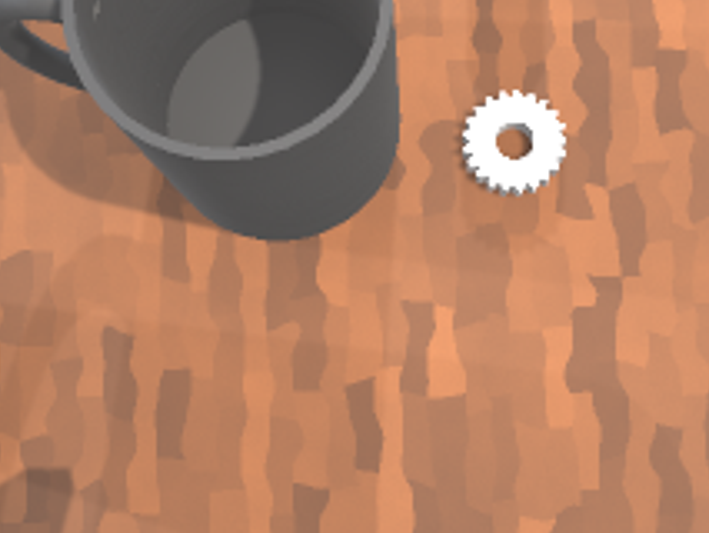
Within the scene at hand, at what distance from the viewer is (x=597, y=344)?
37.5 centimetres

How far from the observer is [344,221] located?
1.264 ft

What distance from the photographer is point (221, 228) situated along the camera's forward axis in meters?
0.389

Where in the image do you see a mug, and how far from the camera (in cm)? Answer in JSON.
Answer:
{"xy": [231, 34], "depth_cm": 39.5}

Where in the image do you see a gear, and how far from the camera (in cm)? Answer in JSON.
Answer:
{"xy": [524, 121], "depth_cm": 37.9}

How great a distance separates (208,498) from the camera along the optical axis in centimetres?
37.5

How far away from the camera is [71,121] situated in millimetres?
397
